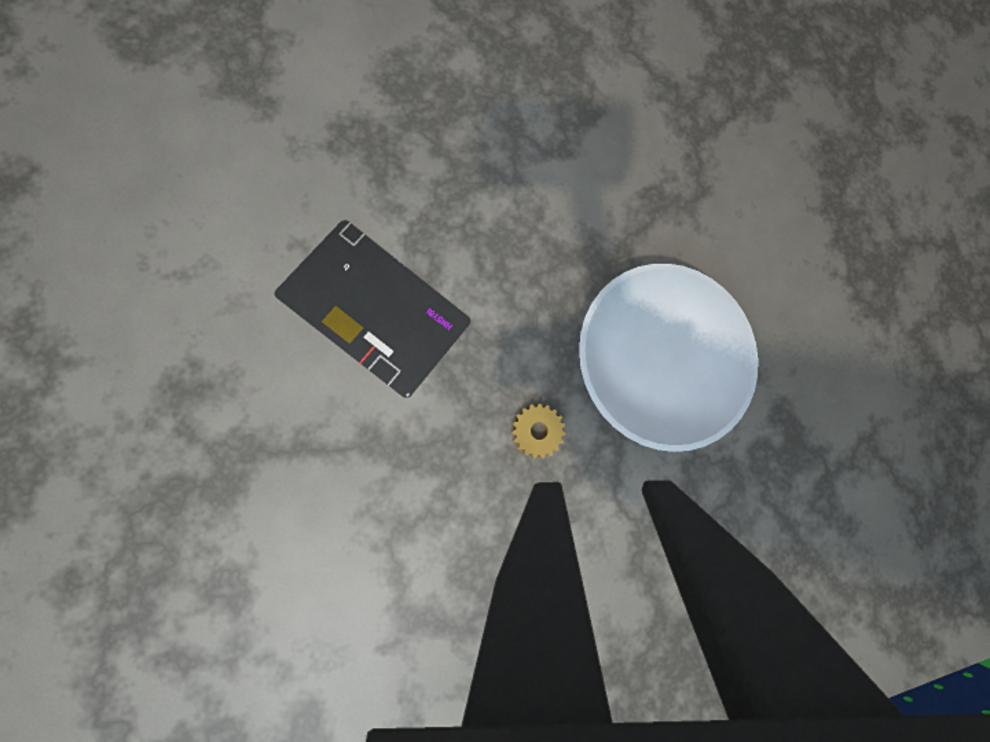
(1) how far is the bowl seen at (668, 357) in front of gripper along the direction its pointing
Solution: 12.2 cm
(2) How far must I translate sideways so my jaws align with the card?
Solution: 8.7 cm to the left
(3) Point (96, 2), left or right of the fingertips, and how much?
Solution: 22.9 cm to the left
(4) if the hand moves 20 cm straight ahead, does it still fall short of the gear
(yes/no)
Solution: no
(5) Along the direction of approach, how far does the card lie ahead of the tips?
Solution: 12.6 cm
(6) Point (704, 448) within 30 cm of the fingers' ends? (yes/no)
Solution: yes
(7) I want to know the distance between the gripper fingertips and point (245, 641).
Solution: 18.8 cm
